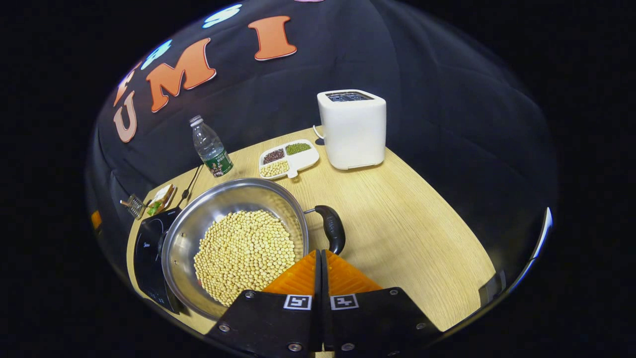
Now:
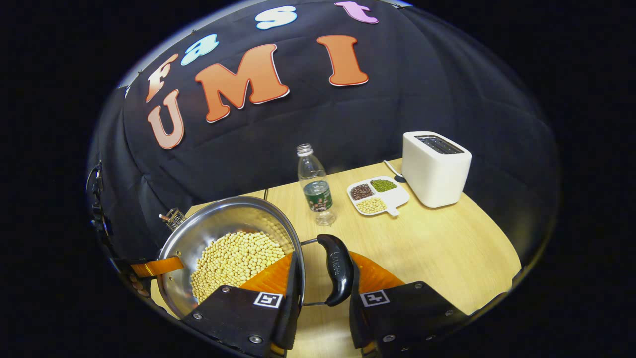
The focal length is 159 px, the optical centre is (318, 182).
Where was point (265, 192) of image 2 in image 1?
[199, 168]
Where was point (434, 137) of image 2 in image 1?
[353, 93]
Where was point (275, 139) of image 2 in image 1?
[206, 118]
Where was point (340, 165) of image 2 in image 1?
[270, 136]
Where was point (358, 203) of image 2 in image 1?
[263, 167]
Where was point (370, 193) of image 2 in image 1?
[281, 156]
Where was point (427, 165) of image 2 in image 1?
[327, 118]
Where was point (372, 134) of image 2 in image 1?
[301, 102]
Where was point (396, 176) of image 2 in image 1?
[318, 139]
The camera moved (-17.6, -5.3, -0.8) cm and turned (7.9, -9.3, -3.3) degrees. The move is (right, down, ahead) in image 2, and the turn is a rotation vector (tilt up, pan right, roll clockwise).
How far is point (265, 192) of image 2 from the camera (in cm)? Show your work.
In image 1: (199, 168)
Lens distortion: too large to triangulate
Depth by eye ~ 56.6 cm
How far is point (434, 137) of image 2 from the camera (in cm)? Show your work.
In image 1: (353, 93)
Lens distortion: too large to triangulate
Depth by eye ~ 35.5 cm
